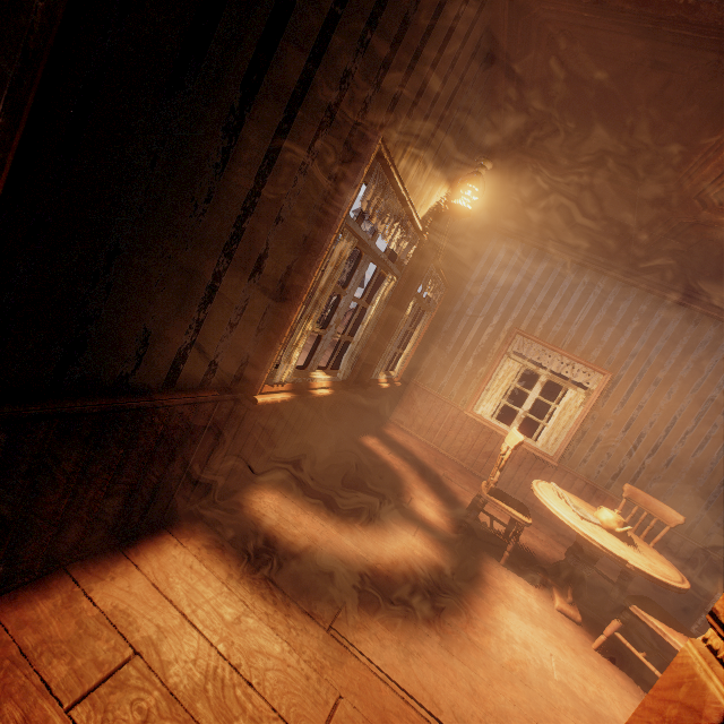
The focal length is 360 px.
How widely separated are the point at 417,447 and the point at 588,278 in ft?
12.4

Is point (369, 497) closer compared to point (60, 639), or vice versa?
point (60, 639)

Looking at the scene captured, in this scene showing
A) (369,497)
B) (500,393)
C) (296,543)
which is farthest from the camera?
(500,393)

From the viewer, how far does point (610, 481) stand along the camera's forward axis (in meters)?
5.50

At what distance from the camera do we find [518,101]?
3373mm

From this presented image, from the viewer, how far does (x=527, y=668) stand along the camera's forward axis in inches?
95.0

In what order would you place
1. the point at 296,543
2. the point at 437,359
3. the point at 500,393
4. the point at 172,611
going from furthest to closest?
the point at 437,359
the point at 500,393
the point at 296,543
the point at 172,611

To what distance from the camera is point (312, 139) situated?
164cm

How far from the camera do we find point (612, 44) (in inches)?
97.0

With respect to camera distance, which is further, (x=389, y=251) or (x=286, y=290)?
(x=389, y=251)

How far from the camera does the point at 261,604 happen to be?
1889 millimetres

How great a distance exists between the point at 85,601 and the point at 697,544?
7.07 metres

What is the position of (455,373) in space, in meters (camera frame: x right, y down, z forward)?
(1.63, 0.21, 6.32)

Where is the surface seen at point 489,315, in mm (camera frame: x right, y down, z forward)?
(2164, -798, 6156)

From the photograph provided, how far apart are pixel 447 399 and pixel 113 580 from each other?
5374 mm

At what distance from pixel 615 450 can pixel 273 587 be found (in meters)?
5.57

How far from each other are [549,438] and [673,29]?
4.93 m

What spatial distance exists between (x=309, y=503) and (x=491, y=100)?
3845 mm

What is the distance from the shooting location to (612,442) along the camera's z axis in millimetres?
5508

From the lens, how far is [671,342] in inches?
209

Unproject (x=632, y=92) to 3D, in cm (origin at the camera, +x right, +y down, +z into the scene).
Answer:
(203, -203, 272)

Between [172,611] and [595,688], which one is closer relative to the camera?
[172,611]

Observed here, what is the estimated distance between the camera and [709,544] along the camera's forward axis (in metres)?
5.09
